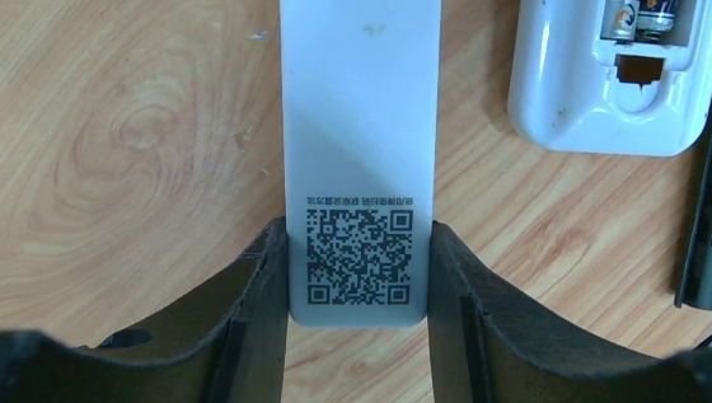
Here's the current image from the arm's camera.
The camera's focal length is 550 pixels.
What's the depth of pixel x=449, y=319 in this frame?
about 10.2cm
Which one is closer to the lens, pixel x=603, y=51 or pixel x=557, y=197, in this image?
pixel x=603, y=51
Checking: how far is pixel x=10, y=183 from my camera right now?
about 14.6cm
